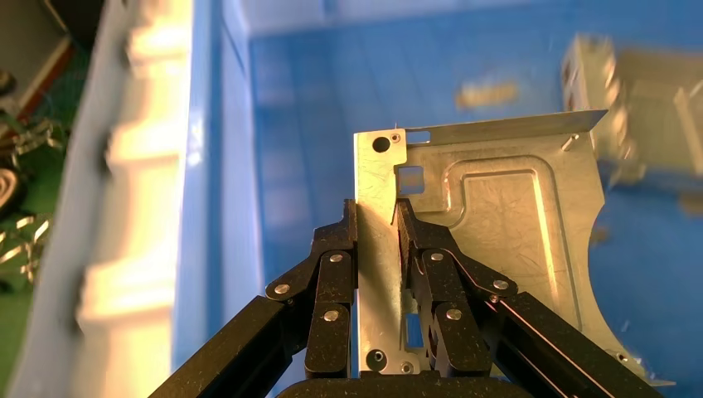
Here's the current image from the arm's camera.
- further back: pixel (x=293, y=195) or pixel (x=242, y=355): pixel (x=293, y=195)
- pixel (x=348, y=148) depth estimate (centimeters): 24.1
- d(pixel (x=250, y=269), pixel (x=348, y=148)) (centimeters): 9.9
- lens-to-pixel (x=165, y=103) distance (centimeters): 30.2
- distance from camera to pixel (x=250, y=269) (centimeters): 20.7
